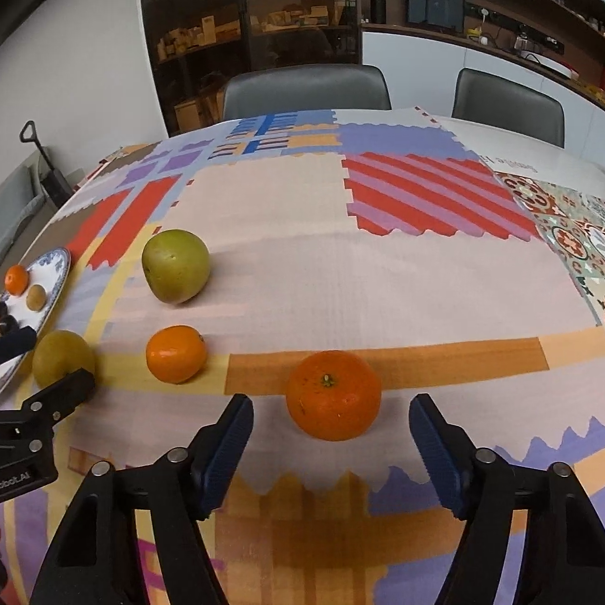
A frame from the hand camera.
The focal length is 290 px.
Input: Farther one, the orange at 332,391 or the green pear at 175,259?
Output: The green pear lies farther out.
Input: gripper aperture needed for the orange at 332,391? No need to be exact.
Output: 4 centimeters wide.
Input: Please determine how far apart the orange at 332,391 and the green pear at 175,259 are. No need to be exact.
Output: The distance is about 12 centimeters.
